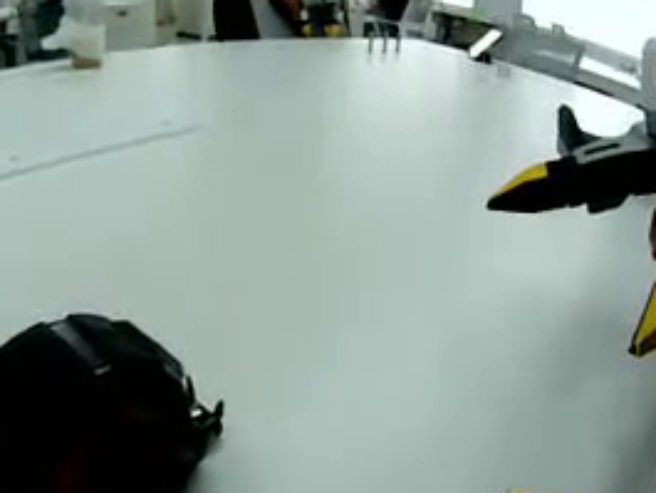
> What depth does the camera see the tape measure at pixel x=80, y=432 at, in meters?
About 0.136 m
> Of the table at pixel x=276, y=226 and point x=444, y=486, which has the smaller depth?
Point x=444, y=486
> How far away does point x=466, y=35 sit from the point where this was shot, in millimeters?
About 4698 mm
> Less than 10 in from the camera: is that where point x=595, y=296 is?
No
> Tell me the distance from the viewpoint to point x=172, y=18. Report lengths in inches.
About 209.9 in
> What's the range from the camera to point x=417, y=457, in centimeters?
About 24.4 cm
